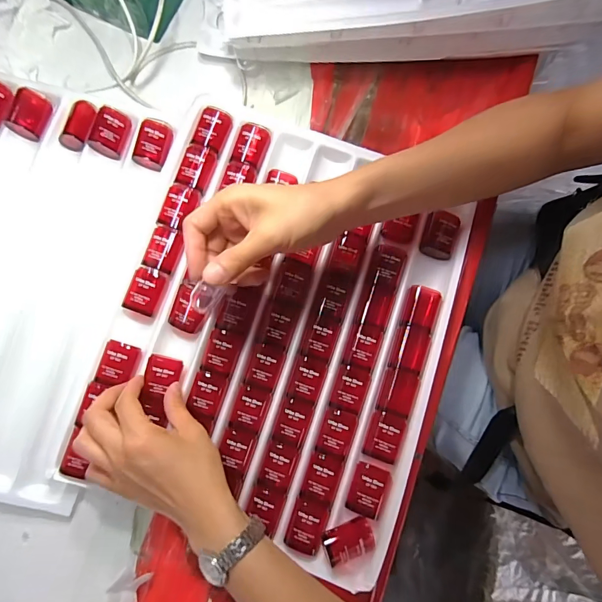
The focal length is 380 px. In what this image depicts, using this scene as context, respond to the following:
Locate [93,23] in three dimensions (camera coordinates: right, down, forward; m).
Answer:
(-0.223, -0.295, 0.422)

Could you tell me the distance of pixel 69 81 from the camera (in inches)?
16.26

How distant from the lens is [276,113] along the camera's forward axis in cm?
42.5

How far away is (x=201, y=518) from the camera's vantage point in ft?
0.859

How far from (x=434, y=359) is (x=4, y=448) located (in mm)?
414

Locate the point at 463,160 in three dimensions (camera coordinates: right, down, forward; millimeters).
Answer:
(124, -107, 307)

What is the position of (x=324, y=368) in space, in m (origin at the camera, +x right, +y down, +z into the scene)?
(0.021, 0.063, 0.349)

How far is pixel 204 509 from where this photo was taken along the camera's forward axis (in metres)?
0.263

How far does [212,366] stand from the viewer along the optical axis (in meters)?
0.343

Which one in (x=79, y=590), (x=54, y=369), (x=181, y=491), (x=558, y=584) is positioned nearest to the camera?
(x=181, y=491)

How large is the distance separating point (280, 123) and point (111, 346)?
279 mm

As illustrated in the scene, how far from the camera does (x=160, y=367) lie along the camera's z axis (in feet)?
1.081

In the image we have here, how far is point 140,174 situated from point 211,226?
0.542 ft

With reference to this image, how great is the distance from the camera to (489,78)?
0.428 metres

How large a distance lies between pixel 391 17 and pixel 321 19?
61 millimetres

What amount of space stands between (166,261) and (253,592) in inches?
10.88

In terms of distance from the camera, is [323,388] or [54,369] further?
[54,369]

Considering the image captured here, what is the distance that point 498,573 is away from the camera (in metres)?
0.609

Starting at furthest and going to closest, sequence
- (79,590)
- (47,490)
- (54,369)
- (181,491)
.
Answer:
(54,369) > (47,490) > (79,590) > (181,491)

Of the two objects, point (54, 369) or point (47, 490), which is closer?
point (47, 490)

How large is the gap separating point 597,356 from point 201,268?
0.907 ft

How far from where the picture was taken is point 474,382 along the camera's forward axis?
42.8 centimetres

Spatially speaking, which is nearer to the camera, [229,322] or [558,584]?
[229,322]
